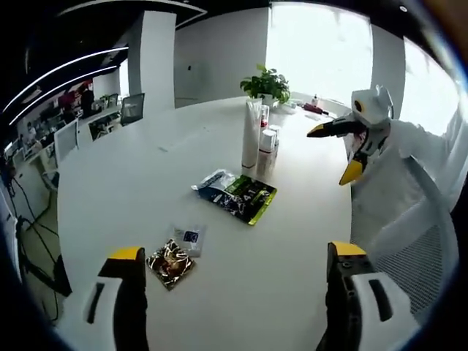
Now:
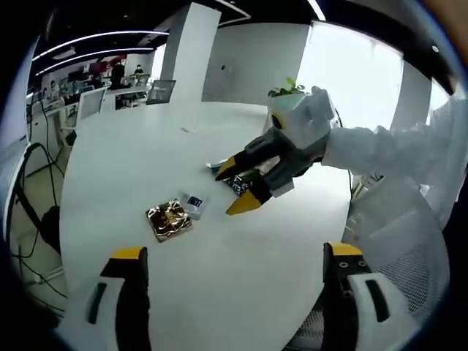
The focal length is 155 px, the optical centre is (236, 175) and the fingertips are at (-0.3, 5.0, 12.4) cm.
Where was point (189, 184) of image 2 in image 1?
[180, 216]
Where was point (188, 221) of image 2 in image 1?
[190, 262]
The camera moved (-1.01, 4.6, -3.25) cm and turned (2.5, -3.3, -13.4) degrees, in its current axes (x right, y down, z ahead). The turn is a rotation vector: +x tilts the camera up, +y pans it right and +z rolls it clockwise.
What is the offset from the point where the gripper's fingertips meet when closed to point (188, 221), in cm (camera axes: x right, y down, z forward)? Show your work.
In image 1: (190, 262)
Lens distortion: too large to triangulate
Depth by eye: about 23.0 cm
Right of the camera: about -7.7 cm
Down from the camera: about 7.4 cm
Offset = (right, down, depth) - fingertips = (-7.7, 7.4, 23.0) - (-0.3, 5.0, 12.4) = (-7.4, 2.4, 10.6) cm
Between the fingers? no
